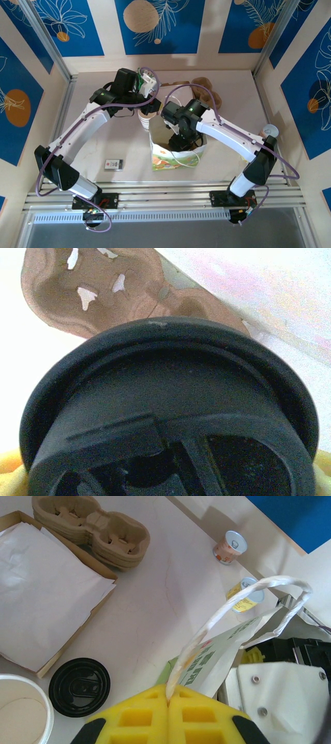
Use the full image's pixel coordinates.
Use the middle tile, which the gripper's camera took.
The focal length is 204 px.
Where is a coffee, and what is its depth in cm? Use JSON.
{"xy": [170, 418], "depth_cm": 4.6}
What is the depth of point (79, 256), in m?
0.217
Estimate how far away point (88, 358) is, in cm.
6.5
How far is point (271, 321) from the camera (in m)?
0.246
